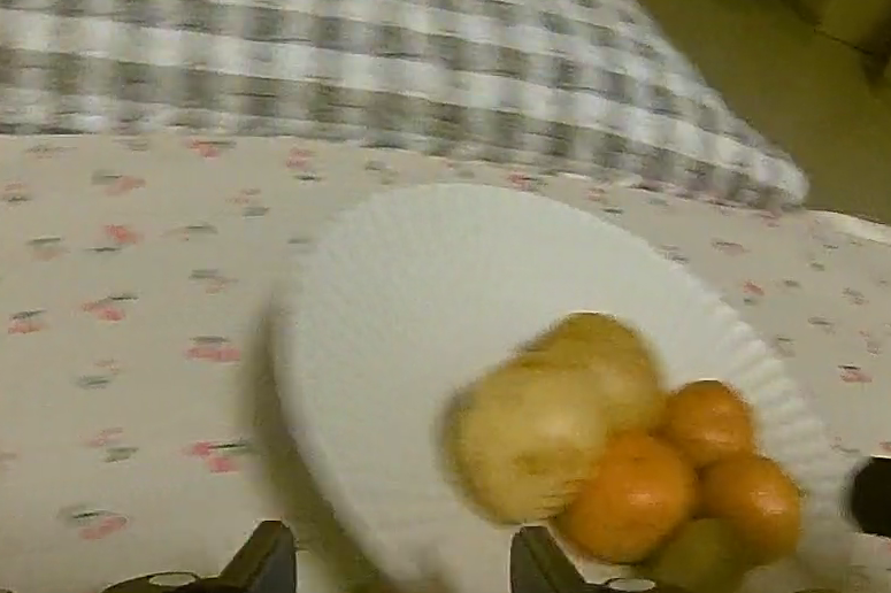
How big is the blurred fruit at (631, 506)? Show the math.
Actual size ~ 4.2 cm
Edge pixels: (596, 558), (673, 446)
Size in pixels = sqrt((673 - 596)**2 + (558 - 446)**2) = 136 px
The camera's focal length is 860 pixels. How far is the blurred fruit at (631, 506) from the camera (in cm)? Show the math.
Depth = focal length * actual size / size in pixels = 860 * 4.2 / 136 = 26.6 cm
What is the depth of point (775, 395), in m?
0.312
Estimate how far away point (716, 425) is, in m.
0.272
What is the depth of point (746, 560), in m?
0.239
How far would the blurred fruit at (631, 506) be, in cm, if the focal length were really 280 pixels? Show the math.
Depth = focal length * actual size / size in pixels = 280 * 4.2 / 136 = 8.6 cm
